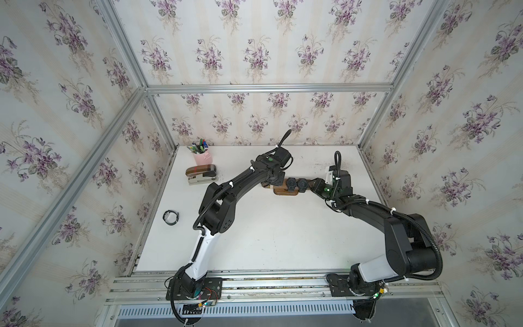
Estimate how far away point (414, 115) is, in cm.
86.7
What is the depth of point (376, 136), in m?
1.147
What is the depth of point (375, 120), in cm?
110.2
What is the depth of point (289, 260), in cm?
81.1
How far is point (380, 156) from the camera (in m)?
1.100
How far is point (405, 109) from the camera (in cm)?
92.2
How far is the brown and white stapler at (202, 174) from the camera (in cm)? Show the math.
Opposite edges: (187, 176), (216, 172)
Actual size ≈ 15.4 cm
Apparent size = √((216 − 187)² + (176 − 172)²) = 29 px
Focal length ≈ 200 px
Distance = focal length × actual size ÷ apparent size = 200 × 15.4 ÷ 29 = 106.2 cm
